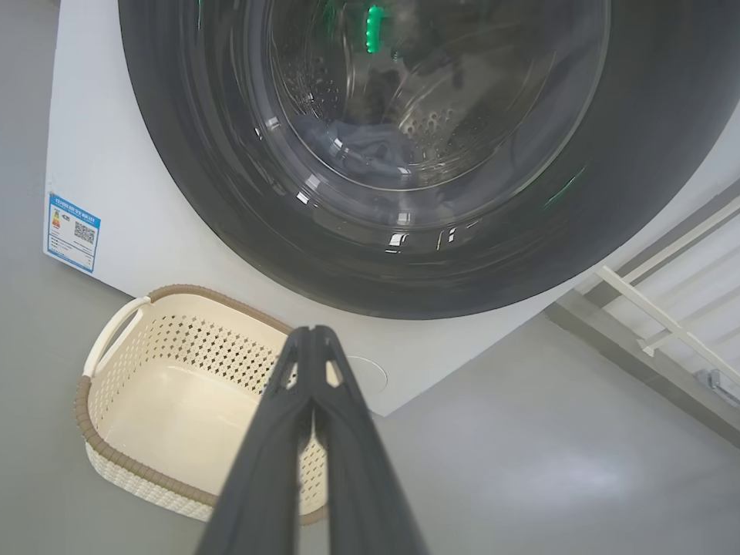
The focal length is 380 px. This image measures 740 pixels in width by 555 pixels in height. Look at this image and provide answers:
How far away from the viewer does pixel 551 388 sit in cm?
103.6

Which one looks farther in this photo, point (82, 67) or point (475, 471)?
point (475, 471)

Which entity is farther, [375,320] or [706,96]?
[375,320]

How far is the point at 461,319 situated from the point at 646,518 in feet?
2.742

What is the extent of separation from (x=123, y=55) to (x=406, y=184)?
0.287m

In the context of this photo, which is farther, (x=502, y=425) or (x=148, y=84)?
(x=502, y=425)

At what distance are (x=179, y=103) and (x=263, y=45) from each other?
90 mm

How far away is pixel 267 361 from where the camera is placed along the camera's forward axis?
50.2 cm

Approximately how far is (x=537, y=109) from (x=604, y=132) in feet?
0.179

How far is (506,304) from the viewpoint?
407 mm

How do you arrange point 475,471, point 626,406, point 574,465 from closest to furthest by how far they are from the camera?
point 475,471
point 574,465
point 626,406

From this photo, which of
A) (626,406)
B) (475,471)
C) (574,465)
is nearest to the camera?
(475,471)

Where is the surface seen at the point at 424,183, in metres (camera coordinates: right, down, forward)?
(0.054, -0.095, 0.386)

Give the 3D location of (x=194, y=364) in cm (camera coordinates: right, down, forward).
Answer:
(-23.8, 12.0, 49.2)

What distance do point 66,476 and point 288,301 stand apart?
0.970ft

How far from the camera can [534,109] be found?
328 millimetres

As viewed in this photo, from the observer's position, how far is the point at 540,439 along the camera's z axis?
0.864m

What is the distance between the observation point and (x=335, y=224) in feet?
1.246

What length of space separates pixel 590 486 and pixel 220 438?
2.649 ft

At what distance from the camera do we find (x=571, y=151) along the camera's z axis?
13.10 inches

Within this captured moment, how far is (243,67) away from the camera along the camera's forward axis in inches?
12.52

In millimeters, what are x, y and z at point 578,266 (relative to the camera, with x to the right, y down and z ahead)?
(200, -11, 386)

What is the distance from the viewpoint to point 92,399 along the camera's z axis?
0.320 metres
